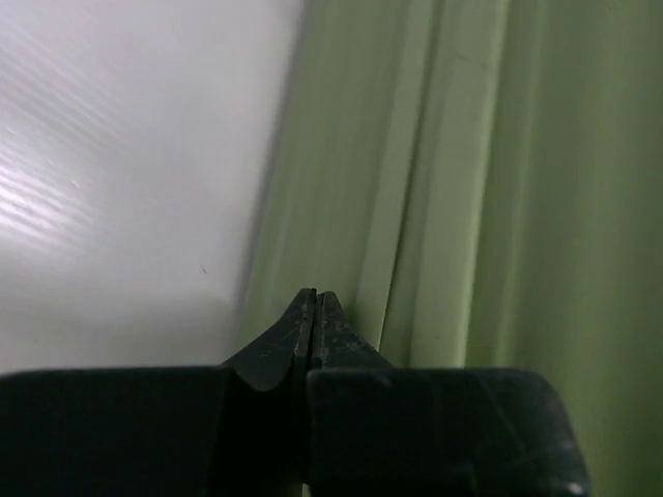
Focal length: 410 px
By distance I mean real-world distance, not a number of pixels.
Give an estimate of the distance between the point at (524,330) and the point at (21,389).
Roughly 0.157 m
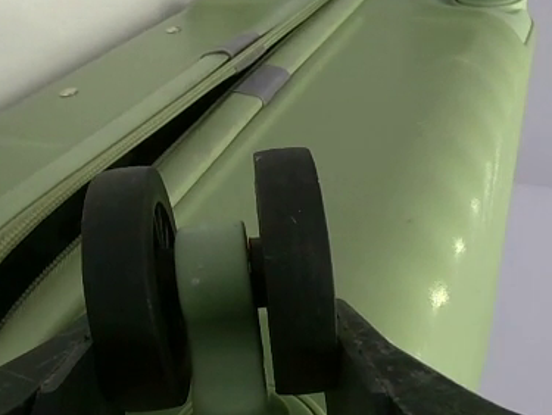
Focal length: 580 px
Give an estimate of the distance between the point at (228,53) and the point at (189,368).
Roughly 0.230 m
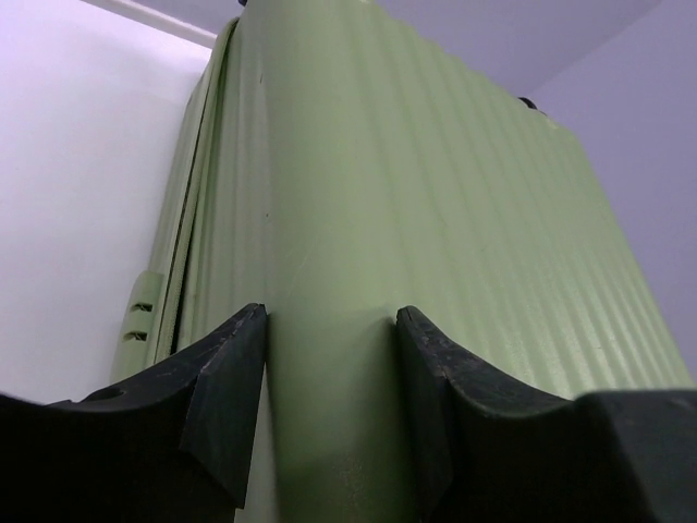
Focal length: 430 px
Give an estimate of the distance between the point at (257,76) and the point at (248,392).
Roughly 0.161 m
